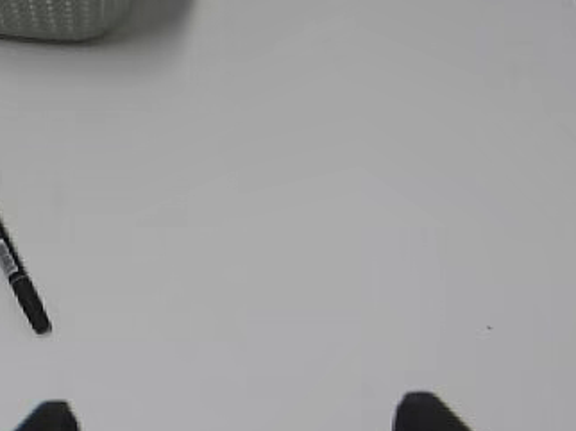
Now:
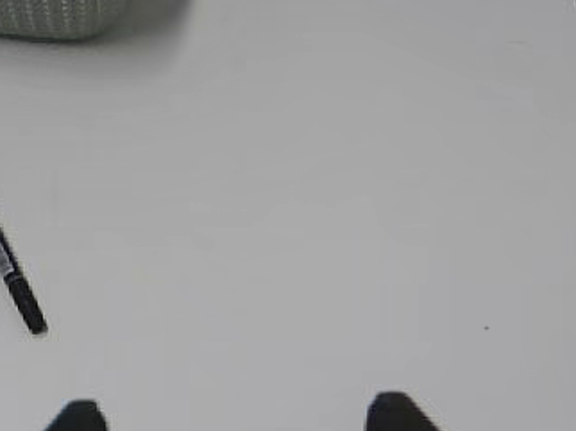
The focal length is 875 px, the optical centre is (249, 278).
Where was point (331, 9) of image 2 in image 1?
[333, 10]
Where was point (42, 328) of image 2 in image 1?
[46, 327]
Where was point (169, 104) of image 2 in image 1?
[171, 105]
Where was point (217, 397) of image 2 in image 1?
[220, 397]
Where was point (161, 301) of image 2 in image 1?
[165, 301]
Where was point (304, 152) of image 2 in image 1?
[307, 153]
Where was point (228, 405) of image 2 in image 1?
[231, 404]
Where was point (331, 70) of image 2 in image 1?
[334, 71]
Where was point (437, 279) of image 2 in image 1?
[439, 279]
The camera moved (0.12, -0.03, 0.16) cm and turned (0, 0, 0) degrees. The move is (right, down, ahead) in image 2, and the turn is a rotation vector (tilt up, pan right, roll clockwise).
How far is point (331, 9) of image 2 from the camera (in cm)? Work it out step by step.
In image 1: (333, 10)
Lens distortion: small
Corrected for the turn = (333, 10) rotated by (0, 0, 0) degrees = (333, 10)
Parallax in x = 333 − 331 = 2 px, too small to triangulate
Depth ≈ 55.6 cm
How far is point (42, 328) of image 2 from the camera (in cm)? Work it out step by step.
In image 1: (46, 327)
Lens distortion: small
Corrected for the turn = (46, 327) rotated by (0, 0, 0) degrees = (46, 327)
Parallax in x = 46 − 42 = 4 px, too small to triangulate
Depth ≈ 39.6 cm
